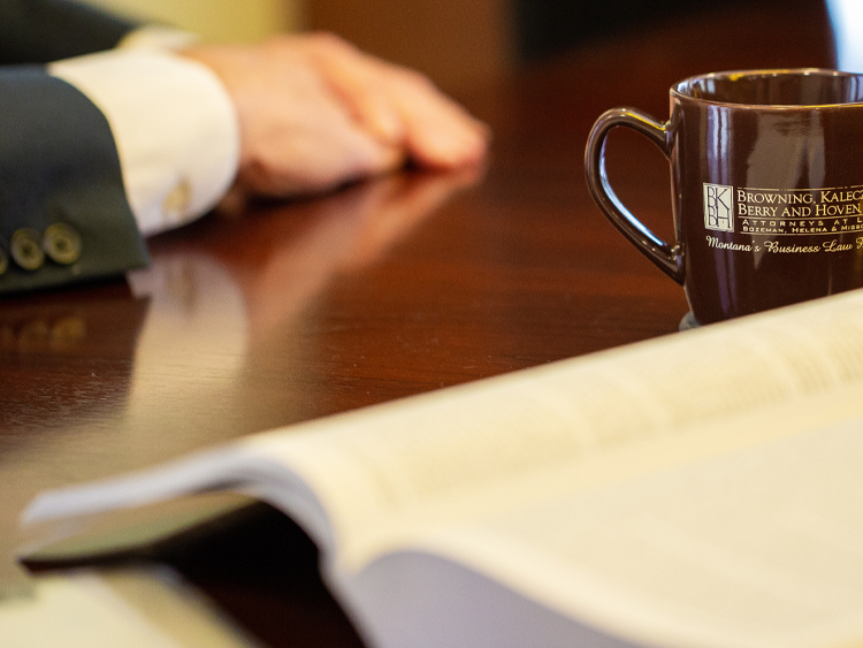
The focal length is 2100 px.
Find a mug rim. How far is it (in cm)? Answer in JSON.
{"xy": [794, 71], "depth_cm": 78.0}
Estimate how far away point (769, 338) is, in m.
0.628
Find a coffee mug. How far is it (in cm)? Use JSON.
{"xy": [777, 187], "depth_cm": 72.2}
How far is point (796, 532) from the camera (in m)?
0.552
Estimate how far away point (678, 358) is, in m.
0.618
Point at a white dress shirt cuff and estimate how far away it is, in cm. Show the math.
Pixel: (162, 128)
Edge pixels: (119, 48), (207, 211)
Apparent size = √((207 − 119)² + (211 − 48)²) = 185 px
Physical size ≈ 8.6 cm
Depth = focal length × physical size ÷ apparent size = 2100 × 8.6 ÷ 185 = 97.6 cm
